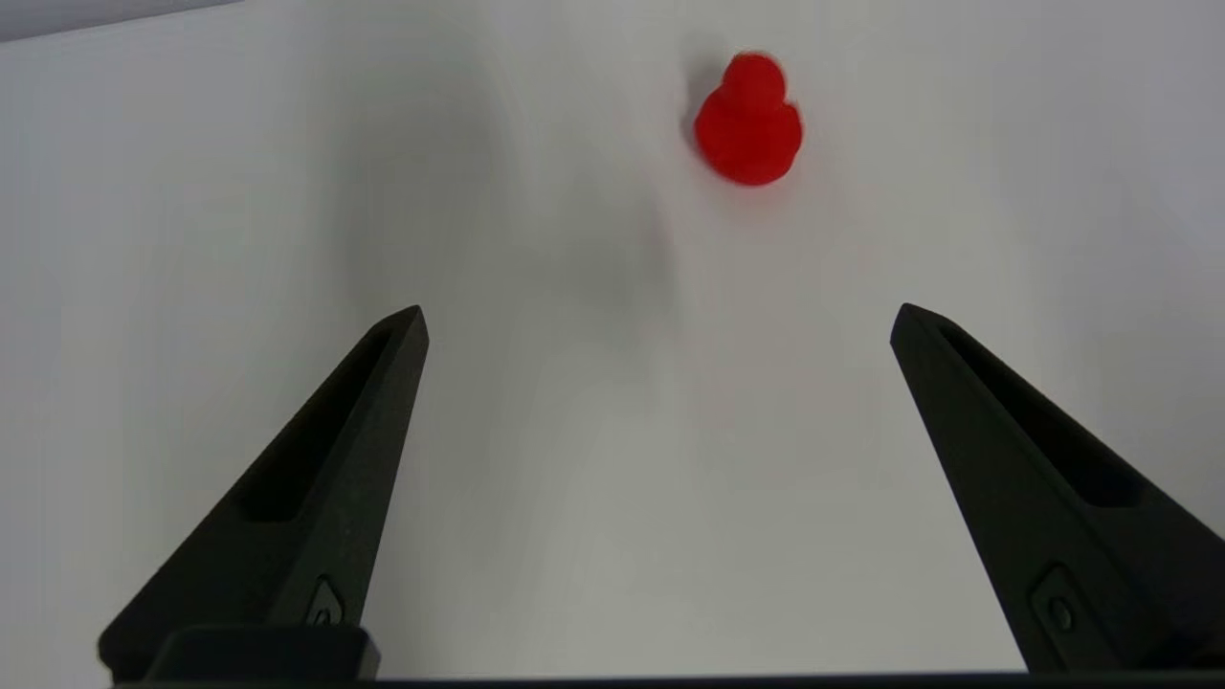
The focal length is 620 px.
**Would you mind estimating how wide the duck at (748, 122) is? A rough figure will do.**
5 centimeters

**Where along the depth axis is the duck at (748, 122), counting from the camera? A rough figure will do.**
26 centimeters

